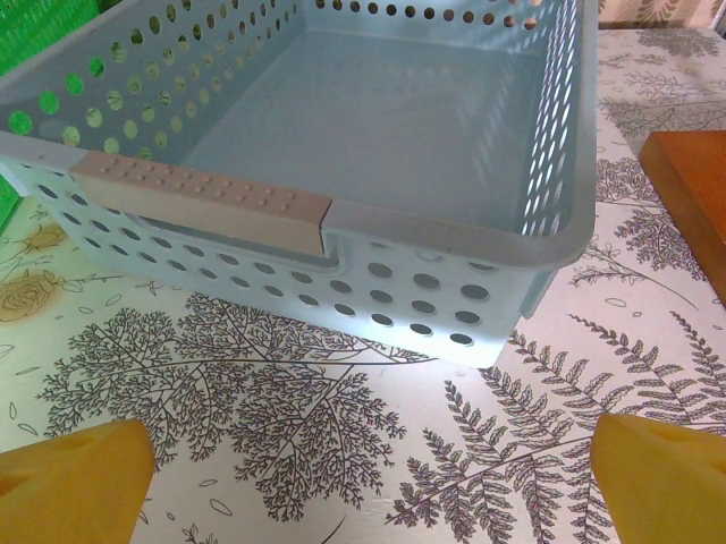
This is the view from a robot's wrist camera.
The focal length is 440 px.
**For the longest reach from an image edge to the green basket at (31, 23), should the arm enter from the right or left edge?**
Right.

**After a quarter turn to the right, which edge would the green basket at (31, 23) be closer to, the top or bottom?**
Top.

